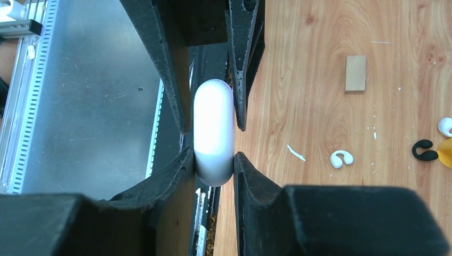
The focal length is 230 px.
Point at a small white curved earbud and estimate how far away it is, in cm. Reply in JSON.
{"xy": [335, 159], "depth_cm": 30.8}
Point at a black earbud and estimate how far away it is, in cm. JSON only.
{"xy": [429, 156], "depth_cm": 27.5}
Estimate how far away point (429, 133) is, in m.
0.287
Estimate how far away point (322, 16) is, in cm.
35.0
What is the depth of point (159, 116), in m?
0.421
